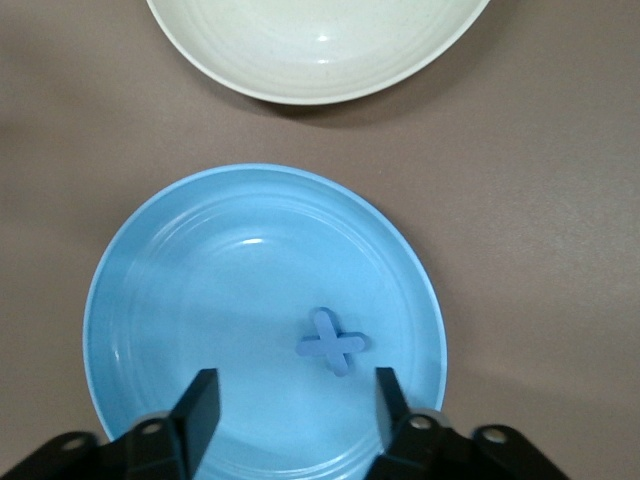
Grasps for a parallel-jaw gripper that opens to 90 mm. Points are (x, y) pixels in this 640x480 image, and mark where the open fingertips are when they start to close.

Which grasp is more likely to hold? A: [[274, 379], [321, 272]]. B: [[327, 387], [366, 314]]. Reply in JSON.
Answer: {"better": "B", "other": "slips"}

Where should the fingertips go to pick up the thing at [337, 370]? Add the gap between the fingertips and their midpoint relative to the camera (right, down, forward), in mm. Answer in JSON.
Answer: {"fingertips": [[287, 328], [376, 362]], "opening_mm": 56, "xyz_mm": [5, 61, 226]}

